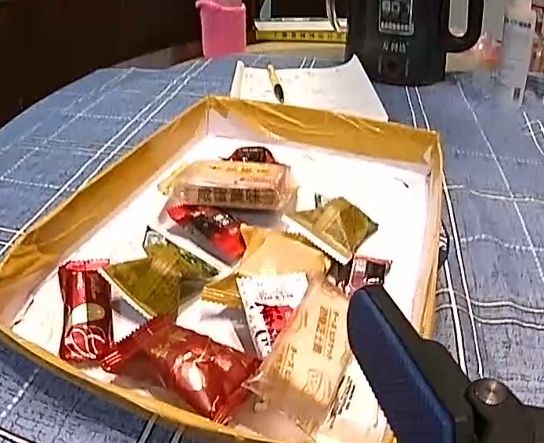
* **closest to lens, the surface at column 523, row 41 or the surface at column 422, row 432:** the surface at column 422, row 432
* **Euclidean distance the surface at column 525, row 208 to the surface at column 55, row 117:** 50.3 centimeters
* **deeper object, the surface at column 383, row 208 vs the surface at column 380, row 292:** the surface at column 383, row 208
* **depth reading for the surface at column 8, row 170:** 39.5 centimeters
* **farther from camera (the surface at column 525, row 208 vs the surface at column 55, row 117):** the surface at column 55, row 117
